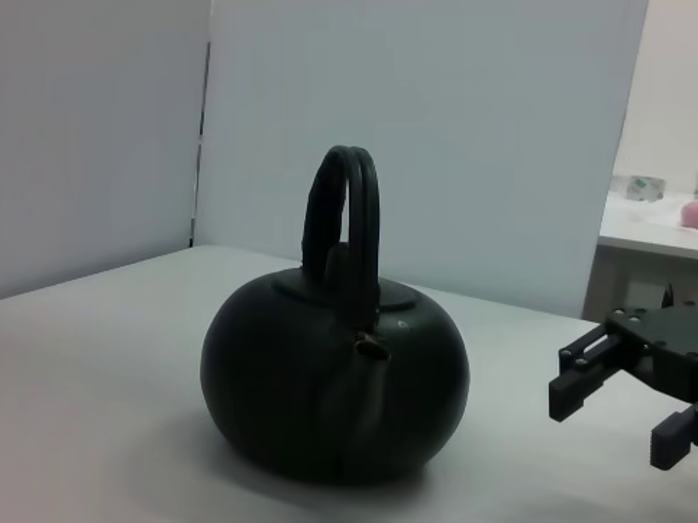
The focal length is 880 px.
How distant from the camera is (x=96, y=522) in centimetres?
35.8

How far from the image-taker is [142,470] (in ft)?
1.34

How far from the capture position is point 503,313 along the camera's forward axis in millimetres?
800

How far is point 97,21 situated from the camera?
0.71m

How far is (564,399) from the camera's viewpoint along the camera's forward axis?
0.39 m

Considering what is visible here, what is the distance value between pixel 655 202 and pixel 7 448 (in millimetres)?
2104

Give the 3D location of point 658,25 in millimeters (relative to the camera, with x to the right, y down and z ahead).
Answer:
(779, -596, 2298)

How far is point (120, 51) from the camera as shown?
0.74 metres

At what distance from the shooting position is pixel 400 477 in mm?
437

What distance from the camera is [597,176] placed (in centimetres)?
81.4

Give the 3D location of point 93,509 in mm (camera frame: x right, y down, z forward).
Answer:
(-108, 105, 368)

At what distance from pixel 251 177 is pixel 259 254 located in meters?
0.08

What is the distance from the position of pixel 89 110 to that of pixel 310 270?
1.191 ft

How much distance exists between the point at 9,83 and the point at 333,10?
0.34 metres

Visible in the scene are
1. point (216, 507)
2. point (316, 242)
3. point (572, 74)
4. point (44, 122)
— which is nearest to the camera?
point (216, 507)

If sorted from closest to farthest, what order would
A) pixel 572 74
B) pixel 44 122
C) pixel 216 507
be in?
pixel 216 507 < pixel 44 122 < pixel 572 74

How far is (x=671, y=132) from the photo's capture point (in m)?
2.32

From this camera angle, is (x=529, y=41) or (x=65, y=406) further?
(x=529, y=41)

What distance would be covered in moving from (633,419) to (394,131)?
0.39 meters

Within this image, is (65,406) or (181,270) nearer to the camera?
(65,406)

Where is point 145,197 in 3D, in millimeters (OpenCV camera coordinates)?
(-191, -60, 825)

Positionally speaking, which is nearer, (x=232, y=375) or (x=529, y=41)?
(x=232, y=375)

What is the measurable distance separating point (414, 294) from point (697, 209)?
178.0 centimetres
